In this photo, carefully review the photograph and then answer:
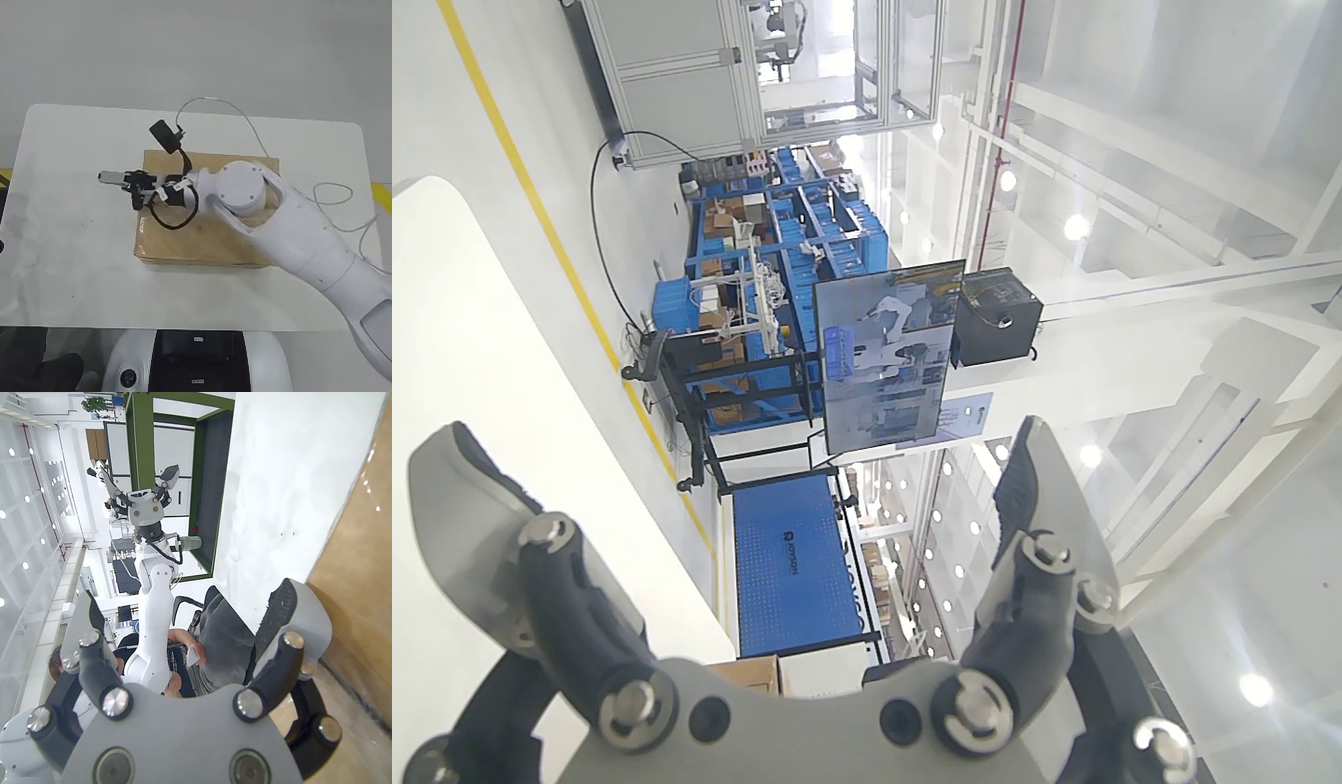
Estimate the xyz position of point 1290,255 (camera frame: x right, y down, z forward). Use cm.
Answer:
(359.1, -115.2, 401.6)

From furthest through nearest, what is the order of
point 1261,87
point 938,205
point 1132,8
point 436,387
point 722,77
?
point 938,205
point 1132,8
point 1261,87
point 722,77
point 436,387

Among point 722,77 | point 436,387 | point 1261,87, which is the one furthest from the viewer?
point 1261,87

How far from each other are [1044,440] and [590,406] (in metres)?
2.027

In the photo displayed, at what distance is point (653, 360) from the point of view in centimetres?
218.1

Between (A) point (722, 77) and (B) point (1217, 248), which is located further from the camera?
(B) point (1217, 248)

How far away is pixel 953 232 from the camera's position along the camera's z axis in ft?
19.443

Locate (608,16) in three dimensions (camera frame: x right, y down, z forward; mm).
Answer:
(-1335, -1983, 2132)

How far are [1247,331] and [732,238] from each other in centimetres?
470.8

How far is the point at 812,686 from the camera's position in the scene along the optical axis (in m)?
2.961

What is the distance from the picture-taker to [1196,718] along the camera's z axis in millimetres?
4437

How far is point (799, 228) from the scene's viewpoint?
434.7 centimetres

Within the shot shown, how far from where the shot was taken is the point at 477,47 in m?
1.250

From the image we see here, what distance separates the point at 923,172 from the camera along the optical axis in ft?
19.232

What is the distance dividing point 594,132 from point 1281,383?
5.496 metres

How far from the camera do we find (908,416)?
3.278 metres

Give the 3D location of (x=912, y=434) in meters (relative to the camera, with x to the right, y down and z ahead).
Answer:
(0.337, 0.322, 3.448)

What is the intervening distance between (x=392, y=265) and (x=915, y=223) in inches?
253.38

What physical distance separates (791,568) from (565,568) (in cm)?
384.5

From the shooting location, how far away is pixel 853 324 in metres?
2.640

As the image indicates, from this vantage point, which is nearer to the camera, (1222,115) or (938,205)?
(1222,115)

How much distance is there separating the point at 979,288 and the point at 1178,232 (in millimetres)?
1864

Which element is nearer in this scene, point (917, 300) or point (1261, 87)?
point (917, 300)
